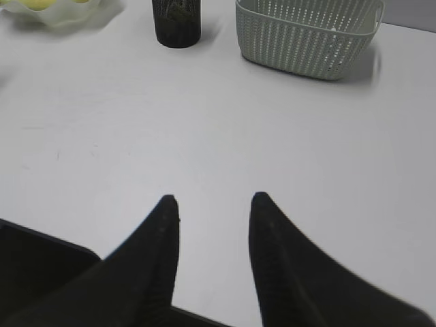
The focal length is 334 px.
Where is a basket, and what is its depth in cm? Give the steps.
Location: (310, 34)
Opposite edges: (237, 40), (370, 40)
Size in pixels = 370 − 237 = 133 px
Real size ≈ 18.3 cm
Depth = focal length × real size / size in pixels = 334 × 18.3 / 133 = 46.0 cm
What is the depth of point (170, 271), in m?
0.10
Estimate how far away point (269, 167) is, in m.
0.40
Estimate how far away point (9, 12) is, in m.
0.54
